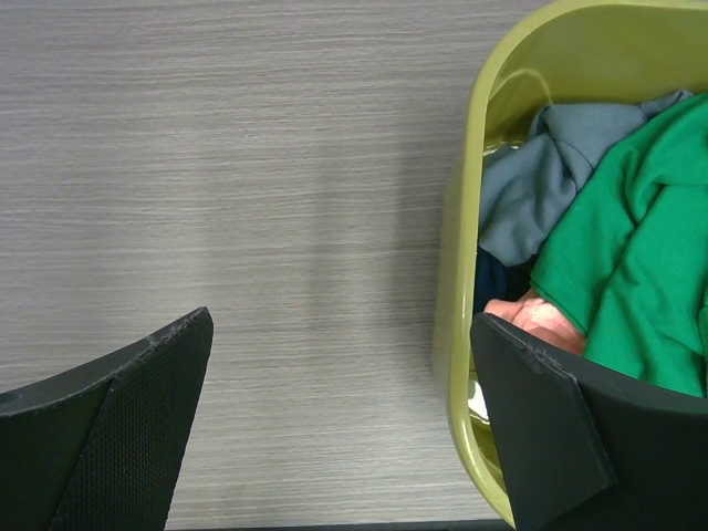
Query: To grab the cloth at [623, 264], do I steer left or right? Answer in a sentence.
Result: To bring the tool in line with the cloth at [623, 264], nudge it right.
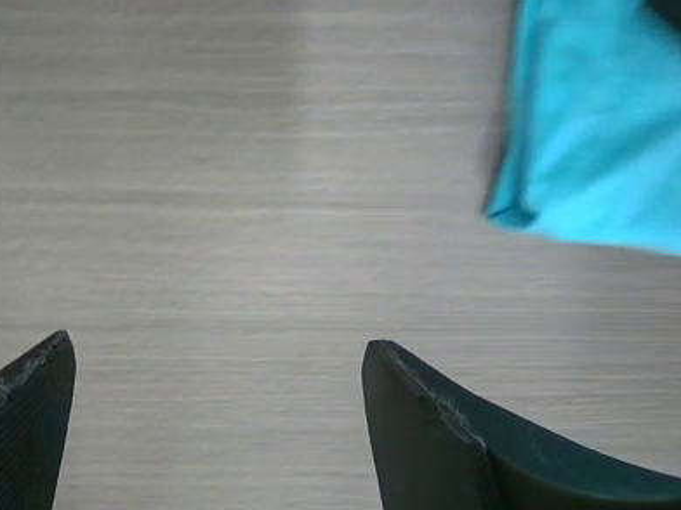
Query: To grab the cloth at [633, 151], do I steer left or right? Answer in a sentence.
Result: To bring the tool in line with the cloth at [633, 151], nudge it right.
